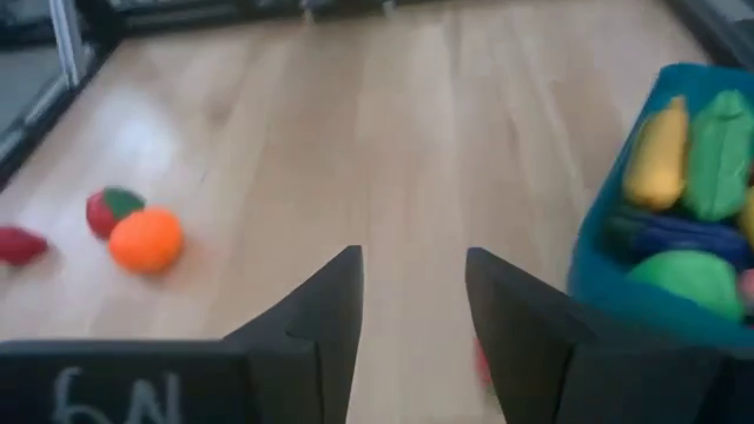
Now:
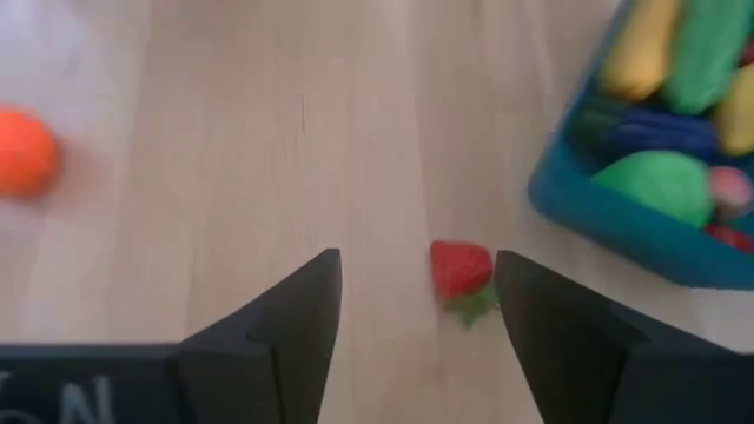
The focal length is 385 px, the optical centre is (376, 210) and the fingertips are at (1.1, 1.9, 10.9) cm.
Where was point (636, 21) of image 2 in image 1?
[649, 143]
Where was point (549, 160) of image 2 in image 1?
[576, 253]
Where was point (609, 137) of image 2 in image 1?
[637, 239]
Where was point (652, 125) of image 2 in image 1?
[677, 229]
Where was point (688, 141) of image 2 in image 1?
[716, 245]
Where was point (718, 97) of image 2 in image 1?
[738, 207]
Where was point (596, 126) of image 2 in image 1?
[624, 230]
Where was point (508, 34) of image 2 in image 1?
[541, 156]
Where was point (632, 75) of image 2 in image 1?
[650, 188]
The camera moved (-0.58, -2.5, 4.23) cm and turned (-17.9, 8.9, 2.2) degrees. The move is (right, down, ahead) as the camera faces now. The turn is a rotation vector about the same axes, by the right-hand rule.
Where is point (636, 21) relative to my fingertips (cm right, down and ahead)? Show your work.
Same point in image 1: (649, 143)
Lens distortion: small
Without the rotation = (649, 143) rotated by (17.9, -8.9, -2.2) degrees = (586, 11)
Disparity in x = 586 − 636 = -50 px
Pixels from centre = 586 − 376 = 210 px
Depth = (focal length × move right − pixels from centre × move ahead) / disparity = (385 × (-0.58) − 210 × 4.23) / (-50) = (-223.3 − 888.3) / (-50) = -1111.6 / (-50) = 22.2 cm
Right of the camera ≈ 15.2 cm
Down from the camera ≈ -11.1 cm
From the fingertips = (right, down, depth) − fingertips = (15.2, -11.1, 22.2) − (1.1, 1.9, 10.9) = (14.1, -13.0, 11.3) cm
Would the fingertips close on that exact spot? no
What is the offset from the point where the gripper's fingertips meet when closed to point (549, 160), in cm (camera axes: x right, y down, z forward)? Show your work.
Same point in image 1: (576, 253)
Lens distortion: small
Without the rotation = (576, 253) rotated by (17.9, -8.9, -2.2) degrees = (507, 126)
Disparity in x = 507 − 549 = -42 px
Pixels from centre = 507 − 376 = 131 px
Depth = (focal length × move right − pixels from centre × move ahead) / disparity = (385 × (-0.58) − 131 × 4.23) / (-42) = (-223.3 − 554.13) / (-42) = -777.43 / (-42) = 18.5 cm
Right of the camera = (x − centre x) × depth / focal length = (549 − 376) × 18.5 / 385 = 8.3 cm
Down from the camera = (y − centre y) × depth / focal length = (160 − 210) × 18.5 / 385 = -2.4 cm
From the fingertips = (right, down, depth) − fingertips = (8.3, -2.4, 18.5) − (1.1, 1.9, 10.9) = (7.2, -4.3, 7.6) cm
Would the fingertips close on that exact spot? no
